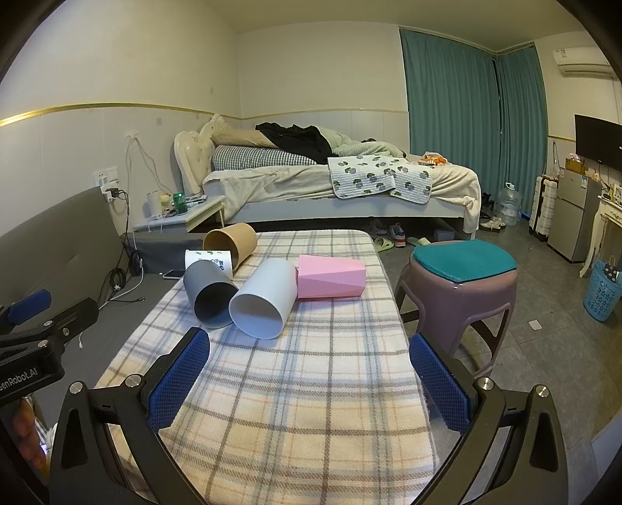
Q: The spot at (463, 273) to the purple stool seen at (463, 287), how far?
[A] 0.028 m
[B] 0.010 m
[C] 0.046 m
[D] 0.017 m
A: [C]
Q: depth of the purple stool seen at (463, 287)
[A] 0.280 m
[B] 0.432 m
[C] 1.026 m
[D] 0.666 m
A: [B]
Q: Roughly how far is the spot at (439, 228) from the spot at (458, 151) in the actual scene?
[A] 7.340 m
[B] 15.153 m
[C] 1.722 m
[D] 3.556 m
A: [C]
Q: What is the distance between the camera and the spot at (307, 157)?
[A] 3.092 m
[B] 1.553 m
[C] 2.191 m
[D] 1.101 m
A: [B]
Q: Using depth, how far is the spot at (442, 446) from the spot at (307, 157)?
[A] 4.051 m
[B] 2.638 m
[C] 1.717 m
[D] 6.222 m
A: [C]
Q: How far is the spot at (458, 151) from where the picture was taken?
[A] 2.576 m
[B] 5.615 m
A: [A]
